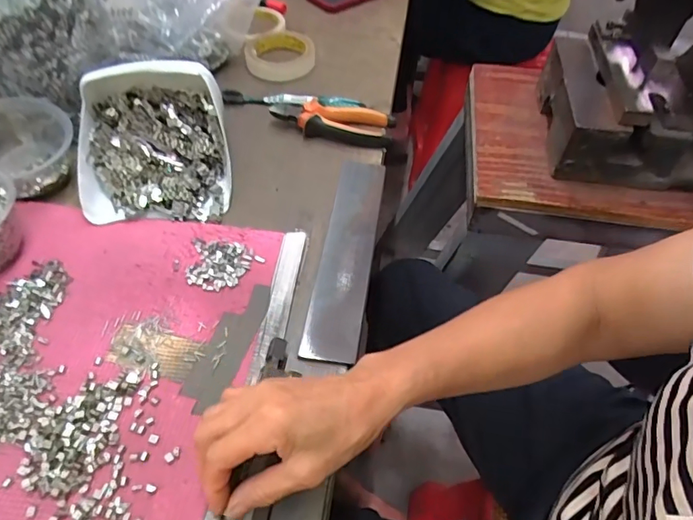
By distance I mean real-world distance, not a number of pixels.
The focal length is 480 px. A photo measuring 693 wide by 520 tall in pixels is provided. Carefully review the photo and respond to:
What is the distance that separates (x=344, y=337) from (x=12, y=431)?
261 mm

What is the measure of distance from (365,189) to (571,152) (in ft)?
0.830

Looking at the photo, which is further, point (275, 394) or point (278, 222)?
point (278, 222)

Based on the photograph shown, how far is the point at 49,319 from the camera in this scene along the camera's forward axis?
1.354 ft

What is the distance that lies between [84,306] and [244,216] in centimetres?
17.5

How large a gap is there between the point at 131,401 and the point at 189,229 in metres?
0.177

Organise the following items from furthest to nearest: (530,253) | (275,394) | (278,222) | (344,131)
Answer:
(530,253), (344,131), (278,222), (275,394)

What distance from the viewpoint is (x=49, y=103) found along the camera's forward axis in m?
0.506

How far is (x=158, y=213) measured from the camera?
0.487 metres

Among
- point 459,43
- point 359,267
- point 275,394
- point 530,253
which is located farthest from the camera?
point 459,43

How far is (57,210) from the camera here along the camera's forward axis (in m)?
0.487

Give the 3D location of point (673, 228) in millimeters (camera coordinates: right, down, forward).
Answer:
(393, -38, 577)

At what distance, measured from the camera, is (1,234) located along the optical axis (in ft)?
1.379

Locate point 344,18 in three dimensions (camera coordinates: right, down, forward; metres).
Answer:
(-0.004, -0.402, 0.791)

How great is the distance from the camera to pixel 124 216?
0.485 m

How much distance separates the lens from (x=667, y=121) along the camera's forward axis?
54.0cm

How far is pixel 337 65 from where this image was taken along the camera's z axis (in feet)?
2.257

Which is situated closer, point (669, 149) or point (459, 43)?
point (669, 149)

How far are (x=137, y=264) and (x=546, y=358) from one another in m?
0.368

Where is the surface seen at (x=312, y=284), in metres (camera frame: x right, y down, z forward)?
(-0.033, 0.023, 0.460)

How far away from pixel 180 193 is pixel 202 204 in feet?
0.081

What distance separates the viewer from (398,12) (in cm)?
79.1

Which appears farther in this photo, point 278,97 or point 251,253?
point 278,97
